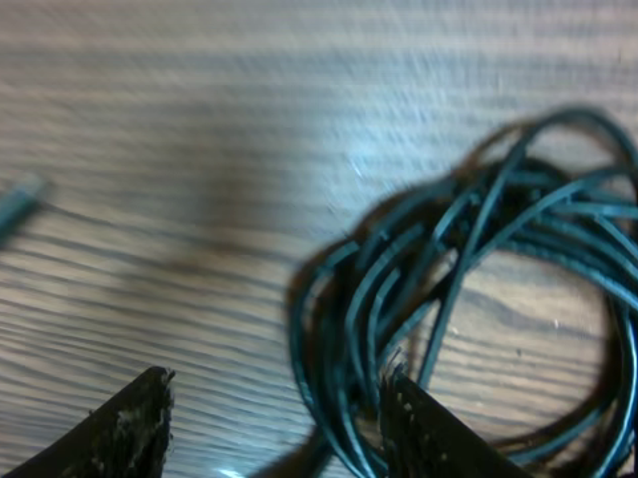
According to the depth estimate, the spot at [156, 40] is 13 cm from the camera.
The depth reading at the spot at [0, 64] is 13 cm.
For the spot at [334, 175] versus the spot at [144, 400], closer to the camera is the spot at [144, 400].
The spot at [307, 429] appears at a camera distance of 15 cm.
